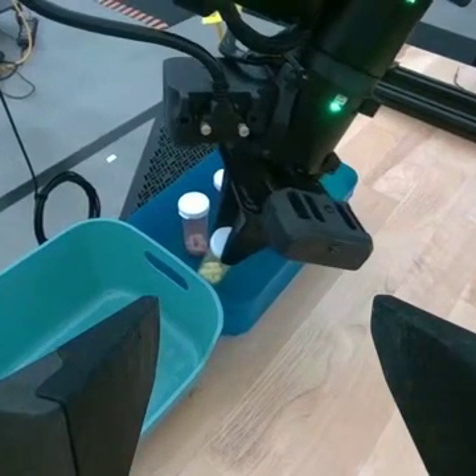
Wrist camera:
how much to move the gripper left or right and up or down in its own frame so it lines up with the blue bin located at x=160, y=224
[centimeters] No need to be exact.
The sideways and vertical offset from the gripper's axis to the blue bin located at x=160, y=224 is 7 cm to the left and 6 cm down.
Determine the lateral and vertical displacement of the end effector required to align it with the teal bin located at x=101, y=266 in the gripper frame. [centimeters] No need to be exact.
The alignment correction needed for the teal bin located at x=101, y=266 in the tool frame is 12 cm to the left and 8 cm down.
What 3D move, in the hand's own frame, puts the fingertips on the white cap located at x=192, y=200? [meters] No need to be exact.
The gripper should go 0.04 m to the left, 0.04 m down and 0.26 m forward.
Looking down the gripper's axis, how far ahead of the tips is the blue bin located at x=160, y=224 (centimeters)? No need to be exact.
About 27 cm, forward only.
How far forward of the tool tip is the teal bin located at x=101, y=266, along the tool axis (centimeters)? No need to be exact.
23 cm in the pointing direction.
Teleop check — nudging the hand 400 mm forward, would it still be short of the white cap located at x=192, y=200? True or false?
false
